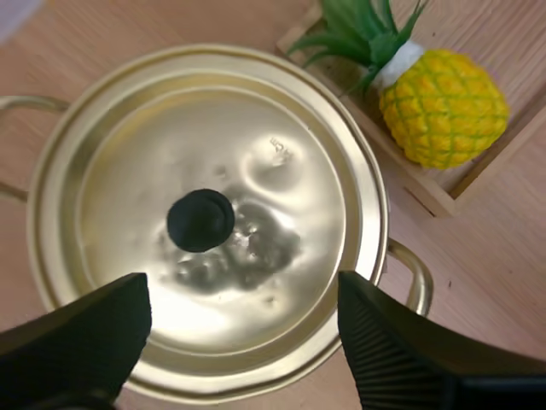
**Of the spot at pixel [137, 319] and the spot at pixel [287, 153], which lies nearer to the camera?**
The spot at pixel [137, 319].

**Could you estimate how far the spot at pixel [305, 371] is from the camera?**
154 millimetres.

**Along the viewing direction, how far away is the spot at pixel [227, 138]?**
161 millimetres.

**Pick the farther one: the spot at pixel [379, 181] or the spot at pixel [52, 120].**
The spot at pixel [52, 120].

